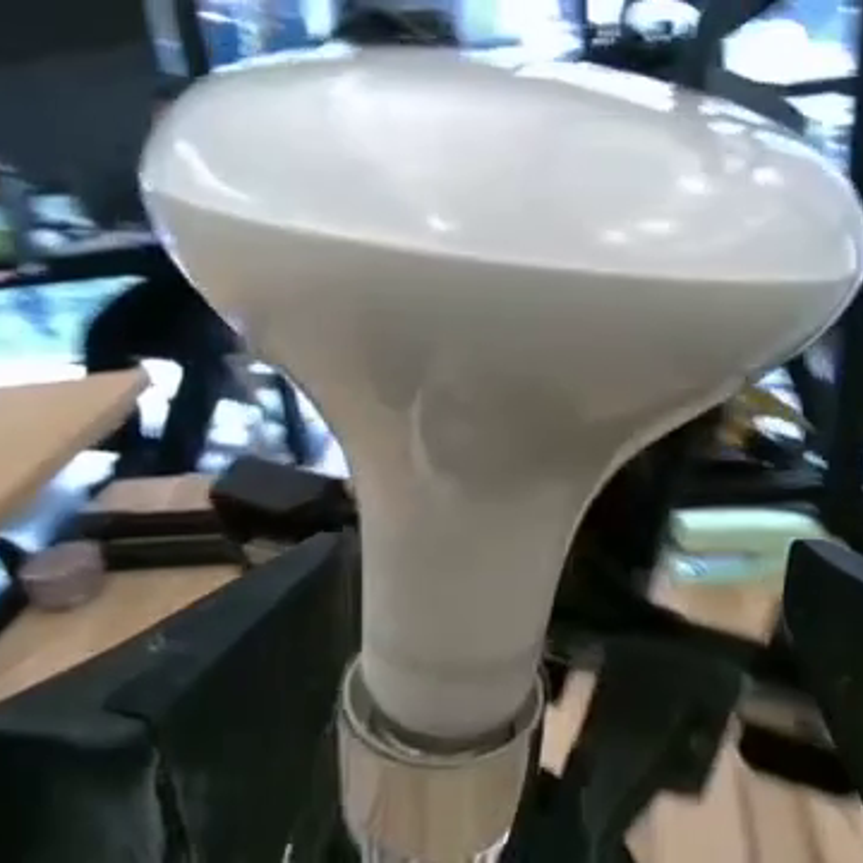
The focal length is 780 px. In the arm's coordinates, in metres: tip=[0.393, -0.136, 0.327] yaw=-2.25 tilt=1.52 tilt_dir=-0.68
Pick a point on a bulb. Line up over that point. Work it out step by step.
Bulb: pixel (516, 250)
Going straight down, the gripper lands at: (555, 574)
Offset right in the image ≈ -0.002 m
Offset up in the image ≈ -0.003 m
Image right, in the arm's axes = (cos(yaw), sin(yaw)) = (cos(-2.25), sin(-2.25)) = (-0.628, -0.778)
Image up, in the arm's axes = (-sin(yaw), cos(yaw)) = (0.778, -0.628)
Move = offset right * image right + offset up * image up = -0.002 * (-0.628, -0.778) + (-0.003) * (0.778, -0.628) = (-0.001, 0.003) m
Target = tip + move = (0.393, -0.136) + (-0.001, 0.003) = (0.392, -0.133) m
Distance to move = sqrt((-0.001)^2 + 0.003^2) = 0.003 m
Lined up before moving (within 0.02 m)? 0.003 < 0.02, so yes
